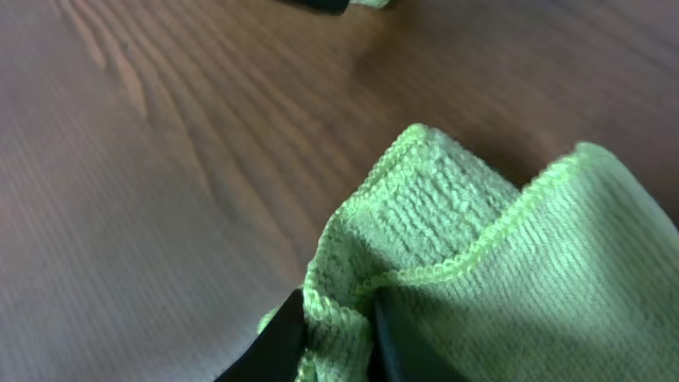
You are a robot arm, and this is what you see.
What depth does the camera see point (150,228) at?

~18.4 centimetres

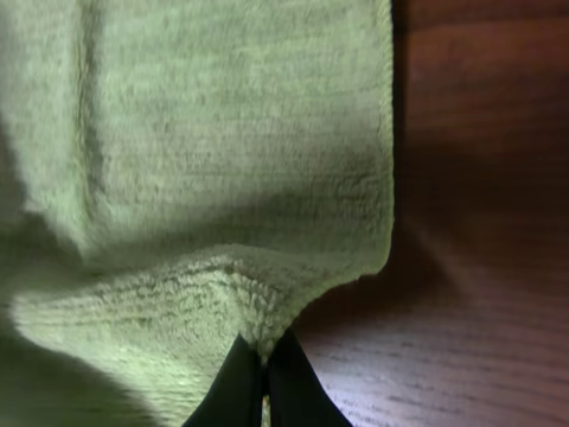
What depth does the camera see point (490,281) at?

~12.5 centimetres

